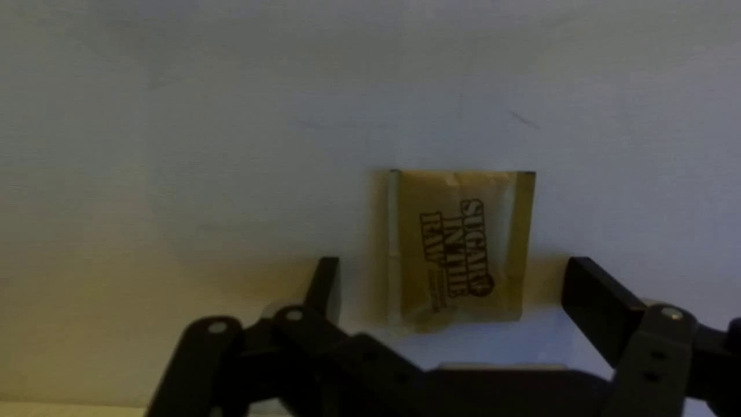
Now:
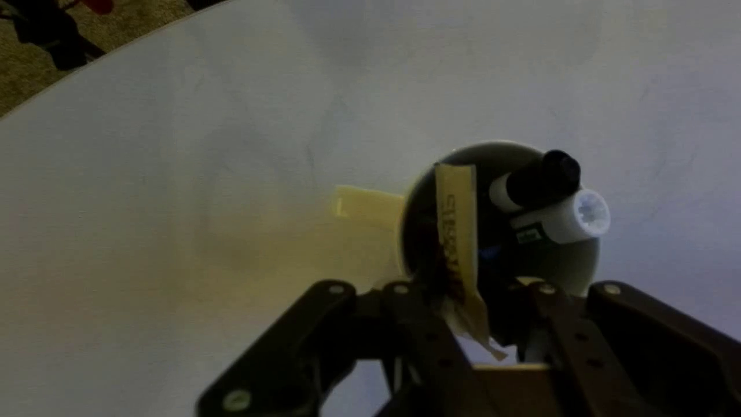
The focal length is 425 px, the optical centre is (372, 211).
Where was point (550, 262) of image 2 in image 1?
moved
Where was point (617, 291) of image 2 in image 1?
on the gripper
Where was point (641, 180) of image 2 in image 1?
out of view
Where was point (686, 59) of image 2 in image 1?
out of view
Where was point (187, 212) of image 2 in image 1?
out of view
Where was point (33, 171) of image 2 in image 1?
out of view
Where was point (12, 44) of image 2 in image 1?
out of view
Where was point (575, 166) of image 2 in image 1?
moved
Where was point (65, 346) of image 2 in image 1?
out of view
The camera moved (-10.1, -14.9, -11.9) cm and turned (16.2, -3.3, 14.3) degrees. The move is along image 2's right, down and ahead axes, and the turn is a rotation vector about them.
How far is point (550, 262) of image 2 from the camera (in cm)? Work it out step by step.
Match in image 1: it moved, so can't triangulate
Estimated depth ≈ 17.9 cm
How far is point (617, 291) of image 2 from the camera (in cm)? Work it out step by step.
Match in image 1: it moves with the camera, so can't triangulate
Estimated depth ≈ 12.3 cm
